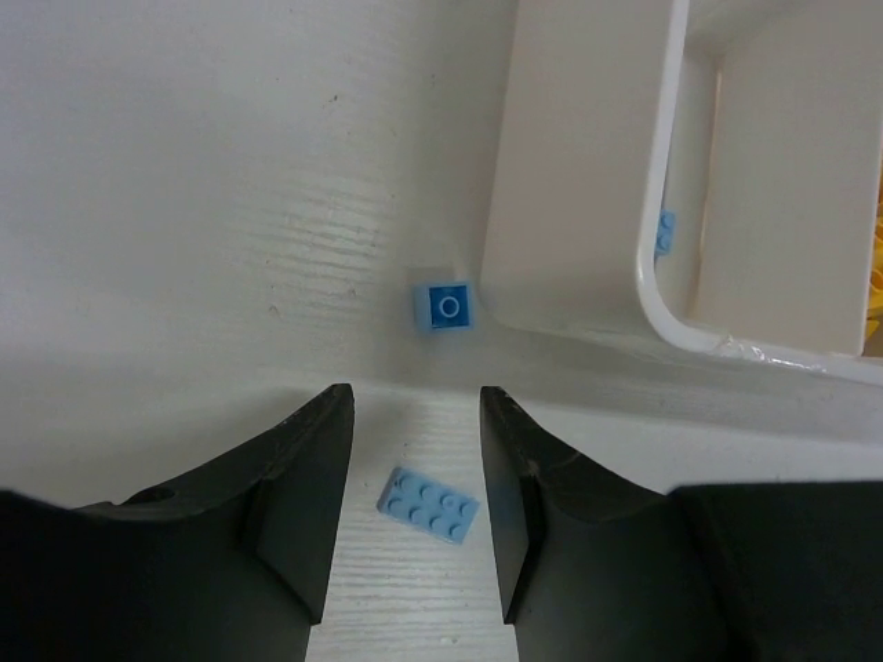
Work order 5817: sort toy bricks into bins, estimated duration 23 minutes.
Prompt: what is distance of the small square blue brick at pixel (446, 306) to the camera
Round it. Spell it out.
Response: seventeen centimetres

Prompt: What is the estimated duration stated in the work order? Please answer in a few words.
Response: 23 minutes

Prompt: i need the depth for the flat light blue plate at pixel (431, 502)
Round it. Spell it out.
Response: eighteen centimetres

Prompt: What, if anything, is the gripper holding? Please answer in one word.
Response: Nothing

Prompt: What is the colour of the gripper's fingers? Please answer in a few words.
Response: Black or dark grey

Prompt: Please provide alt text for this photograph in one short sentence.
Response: A dark two-fingered gripper is positioned above a pale surface with small blue toy bricks beside a white bin.

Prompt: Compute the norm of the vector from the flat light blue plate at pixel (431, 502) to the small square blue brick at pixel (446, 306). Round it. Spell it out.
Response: six centimetres

